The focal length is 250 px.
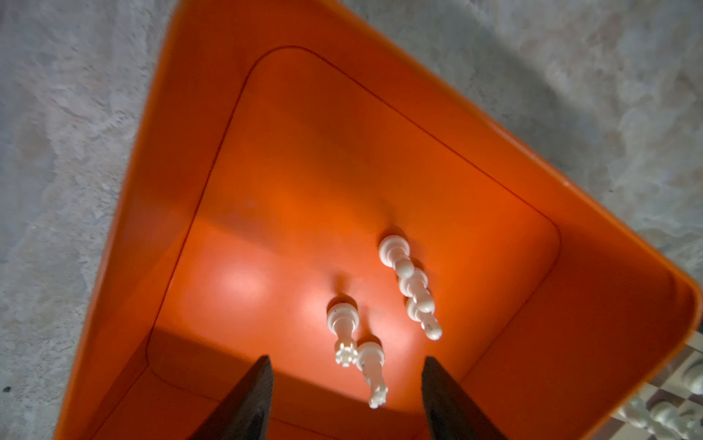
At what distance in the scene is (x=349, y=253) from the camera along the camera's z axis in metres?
0.129

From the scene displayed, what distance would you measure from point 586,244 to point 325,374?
0.504 ft

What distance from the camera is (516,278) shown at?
0.142 meters

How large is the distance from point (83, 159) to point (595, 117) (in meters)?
0.239

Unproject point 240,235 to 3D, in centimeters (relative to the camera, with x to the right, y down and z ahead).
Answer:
(-5.2, 0.4, 12.1)

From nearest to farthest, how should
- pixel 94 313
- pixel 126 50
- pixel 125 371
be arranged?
pixel 94 313 → pixel 126 50 → pixel 125 371

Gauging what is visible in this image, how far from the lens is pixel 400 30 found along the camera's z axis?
104 millimetres

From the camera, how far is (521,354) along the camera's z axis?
0.137 meters

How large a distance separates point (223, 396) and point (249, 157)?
13.6 cm

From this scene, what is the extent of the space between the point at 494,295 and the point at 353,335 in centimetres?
8.5

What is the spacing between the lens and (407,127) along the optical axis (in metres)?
0.112

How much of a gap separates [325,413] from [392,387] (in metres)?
0.047

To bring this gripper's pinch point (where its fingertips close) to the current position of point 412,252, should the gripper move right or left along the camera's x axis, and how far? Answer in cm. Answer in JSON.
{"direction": "right", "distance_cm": 3.6}

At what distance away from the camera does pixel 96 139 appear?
0.106m

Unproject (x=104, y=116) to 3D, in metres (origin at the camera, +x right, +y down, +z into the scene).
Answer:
(-0.102, -0.043, 0.104)

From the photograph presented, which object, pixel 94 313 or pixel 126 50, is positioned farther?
pixel 126 50

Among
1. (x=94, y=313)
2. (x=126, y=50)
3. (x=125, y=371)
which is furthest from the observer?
(x=125, y=371)

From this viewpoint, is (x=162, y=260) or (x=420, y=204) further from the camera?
(x=420, y=204)

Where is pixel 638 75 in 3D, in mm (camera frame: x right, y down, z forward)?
(138, -67, 117)

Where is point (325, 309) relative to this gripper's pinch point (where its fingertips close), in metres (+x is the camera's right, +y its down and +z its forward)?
(-0.011, -0.008, 0.044)

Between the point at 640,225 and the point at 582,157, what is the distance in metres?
0.060

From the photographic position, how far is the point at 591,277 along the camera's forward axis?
12.0cm

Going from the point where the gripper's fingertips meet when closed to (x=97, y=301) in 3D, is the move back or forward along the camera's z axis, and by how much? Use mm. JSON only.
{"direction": "back", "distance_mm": 28}

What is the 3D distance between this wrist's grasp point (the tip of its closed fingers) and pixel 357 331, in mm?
51

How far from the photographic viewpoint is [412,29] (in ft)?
0.341

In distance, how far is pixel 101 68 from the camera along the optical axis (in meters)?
0.099
